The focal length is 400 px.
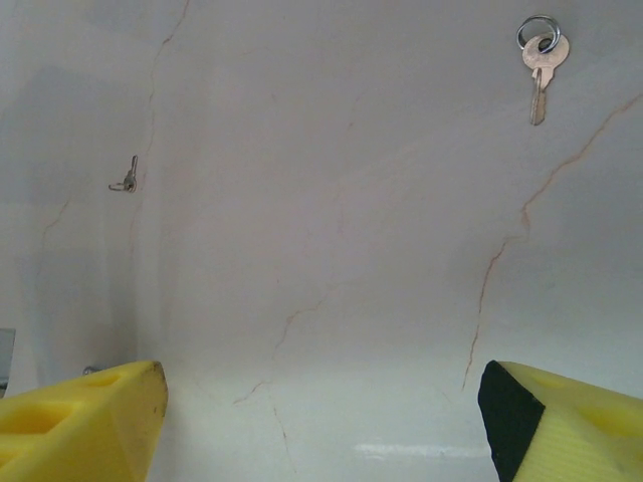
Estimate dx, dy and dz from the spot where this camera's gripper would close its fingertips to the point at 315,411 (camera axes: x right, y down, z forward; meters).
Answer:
(-0.003, 0.066, 0.137)

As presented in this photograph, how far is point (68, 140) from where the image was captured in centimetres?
36.1

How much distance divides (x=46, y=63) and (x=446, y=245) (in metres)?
0.406

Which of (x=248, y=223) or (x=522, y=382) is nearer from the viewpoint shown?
(x=522, y=382)

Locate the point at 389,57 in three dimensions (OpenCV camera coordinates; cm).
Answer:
(3.3, -8.8, 18.8)

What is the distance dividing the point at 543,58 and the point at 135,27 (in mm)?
279

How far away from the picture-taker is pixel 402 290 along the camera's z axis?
195mm

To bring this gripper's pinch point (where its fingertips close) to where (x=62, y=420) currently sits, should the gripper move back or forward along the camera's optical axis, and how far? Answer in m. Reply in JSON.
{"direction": "back", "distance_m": 0.026}

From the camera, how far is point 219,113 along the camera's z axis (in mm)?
252

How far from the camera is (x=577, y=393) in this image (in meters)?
0.074

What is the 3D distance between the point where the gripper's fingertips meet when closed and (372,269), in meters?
0.114

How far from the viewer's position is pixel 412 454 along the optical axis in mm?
200

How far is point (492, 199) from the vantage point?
0.169 metres

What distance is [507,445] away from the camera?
8.2 cm

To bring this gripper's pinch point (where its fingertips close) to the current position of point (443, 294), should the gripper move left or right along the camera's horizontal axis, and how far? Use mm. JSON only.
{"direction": "right", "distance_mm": 57}

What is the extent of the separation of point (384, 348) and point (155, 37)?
264 millimetres

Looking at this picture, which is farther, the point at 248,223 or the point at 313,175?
the point at 248,223

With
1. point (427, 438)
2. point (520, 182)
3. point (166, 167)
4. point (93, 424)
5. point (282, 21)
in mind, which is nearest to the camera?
point (93, 424)

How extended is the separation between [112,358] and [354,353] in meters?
0.253

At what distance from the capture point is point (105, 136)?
326mm

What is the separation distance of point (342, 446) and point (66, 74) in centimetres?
38.2

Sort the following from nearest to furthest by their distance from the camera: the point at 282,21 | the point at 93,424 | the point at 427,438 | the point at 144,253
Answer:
the point at 93,424
the point at 427,438
the point at 282,21
the point at 144,253

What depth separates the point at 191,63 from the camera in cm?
26.3

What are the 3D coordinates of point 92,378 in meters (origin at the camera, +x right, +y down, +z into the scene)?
(-0.047, 0.029, 0.082)

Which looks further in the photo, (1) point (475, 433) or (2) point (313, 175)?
(2) point (313, 175)

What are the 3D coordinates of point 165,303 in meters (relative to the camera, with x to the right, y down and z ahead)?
(-0.118, 0.048, 0.302)

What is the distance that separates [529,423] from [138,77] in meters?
0.324
